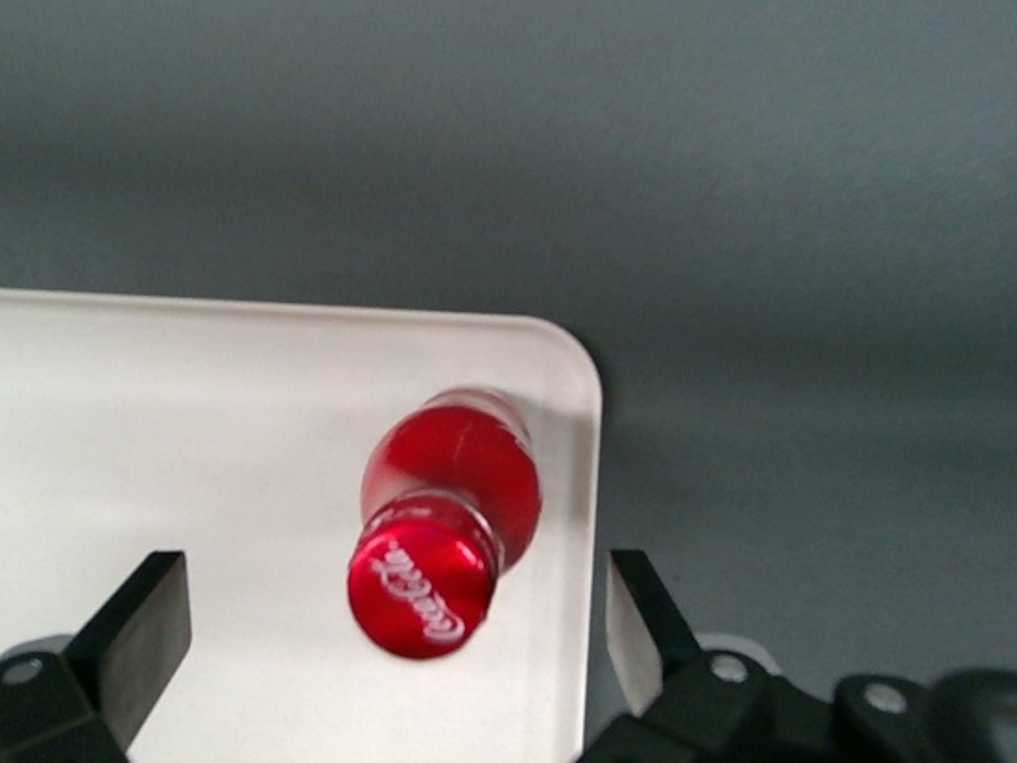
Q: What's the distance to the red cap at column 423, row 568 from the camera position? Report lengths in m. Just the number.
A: 0.147
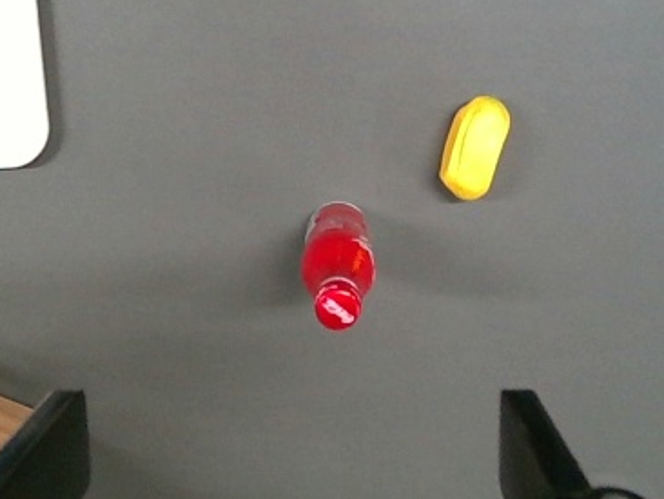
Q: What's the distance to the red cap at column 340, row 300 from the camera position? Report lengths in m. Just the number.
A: 0.416
